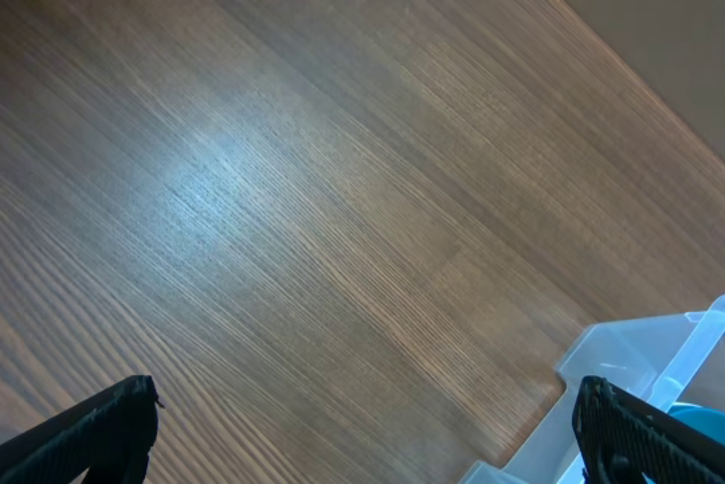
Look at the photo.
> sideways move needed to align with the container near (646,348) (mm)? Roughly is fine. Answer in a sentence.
To be in line with the container near (646,348), the fingertips should slide 230mm right.
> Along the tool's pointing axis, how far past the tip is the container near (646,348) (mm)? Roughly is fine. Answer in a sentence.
Measured along the approach axis, the fingertips are short of the container near (646,348) by 214mm.
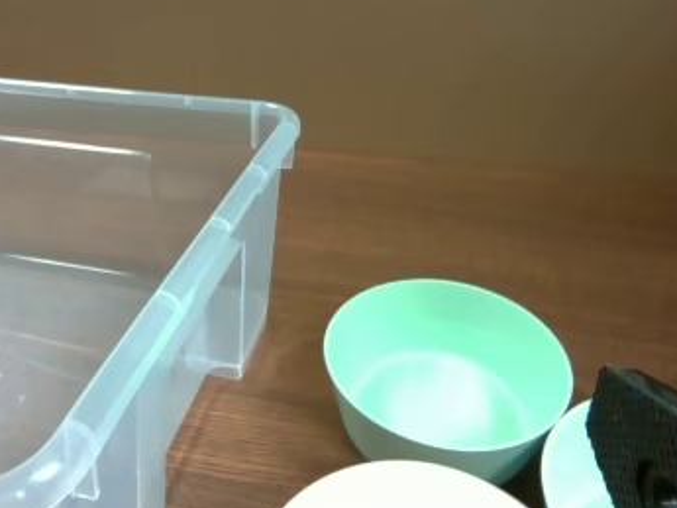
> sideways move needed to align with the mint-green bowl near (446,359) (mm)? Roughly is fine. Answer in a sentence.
To be in line with the mint-green bowl near (446,359), the fingertips should slide 81mm right.
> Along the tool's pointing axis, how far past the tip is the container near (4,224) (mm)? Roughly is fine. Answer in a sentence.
Measured along the approach axis, the fingertips are short of the container near (4,224) by 318mm.
